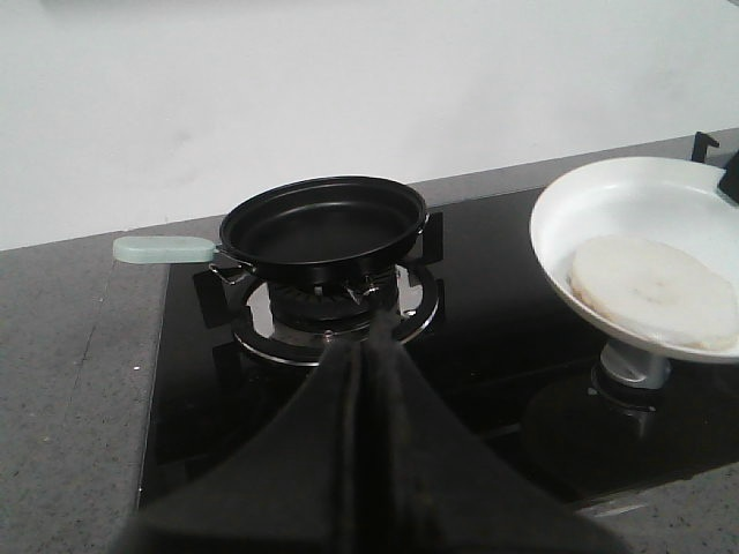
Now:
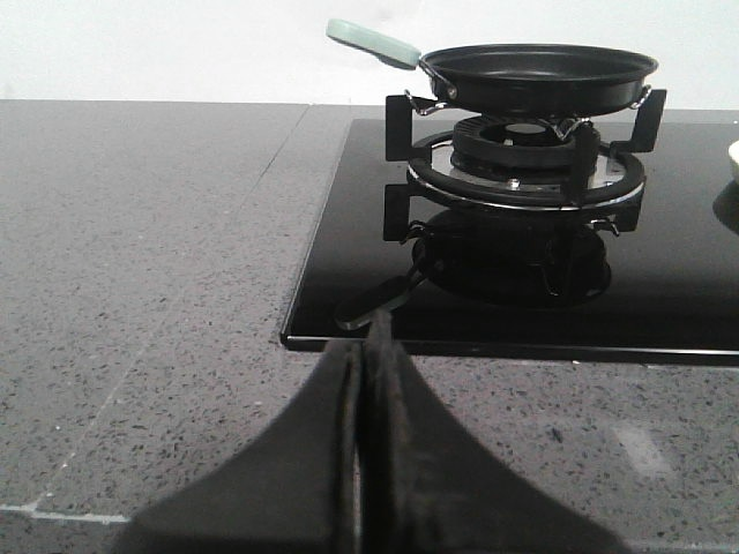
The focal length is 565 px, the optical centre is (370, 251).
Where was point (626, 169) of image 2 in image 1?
[423, 287]
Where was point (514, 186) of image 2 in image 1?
[329, 338]
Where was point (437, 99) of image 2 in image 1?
[242, 268]
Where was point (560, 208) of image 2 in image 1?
hidden
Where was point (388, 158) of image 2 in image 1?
[208, 326]
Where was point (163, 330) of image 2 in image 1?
out of view
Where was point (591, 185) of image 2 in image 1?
[396, 317]
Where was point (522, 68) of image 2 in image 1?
[320, 202]
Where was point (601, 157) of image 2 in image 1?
[402, 270]
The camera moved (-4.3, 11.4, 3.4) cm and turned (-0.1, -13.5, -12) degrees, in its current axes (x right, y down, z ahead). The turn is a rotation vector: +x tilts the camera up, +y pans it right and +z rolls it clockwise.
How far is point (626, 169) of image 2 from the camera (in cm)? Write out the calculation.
Same point in image 1: (423, 287)
Lens distortion: small
Corrected for the turn = (423, 287) rotated by (0.1, 13.5, 12) degrees = (553, 313)
Disparity in y = 313 - 169 = 144 px
Pixels from centre = 313 - 251 = 62 px
Depth = (focal length * move down - pixels from centre * move ahead) / disparity = (565 * 11.4 - 62 * 3.4) / 144 = (6441 - 210.8) / 144 = 6230.2 / 144 = 43.3 cm
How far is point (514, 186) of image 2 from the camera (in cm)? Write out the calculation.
Same point in image 1: (329, 338)
Lens distortion: small
Corrected for the turn = (329, 338) rotated by (0.1, 13.5, 12) degrees = (445, 341)
Disparity in y = 341 - 186 = 155 px
Pixels from centre = 341 - 251 = 90 px
Depth = (focal length * move down - pixels from centre * move ahead) / disparity = (565 * 11.4 - 90 * 3.4) / 155 = (6441 - 306) / 155 = 6135 / 155 = 39.6 cm
